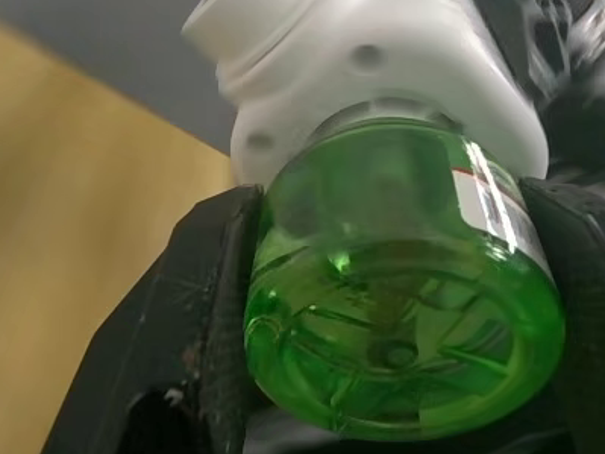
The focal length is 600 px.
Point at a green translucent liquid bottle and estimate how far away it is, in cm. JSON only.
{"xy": [404, 298], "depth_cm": 7.6}
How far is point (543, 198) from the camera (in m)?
0.087
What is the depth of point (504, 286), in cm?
7.2
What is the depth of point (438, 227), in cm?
7.3
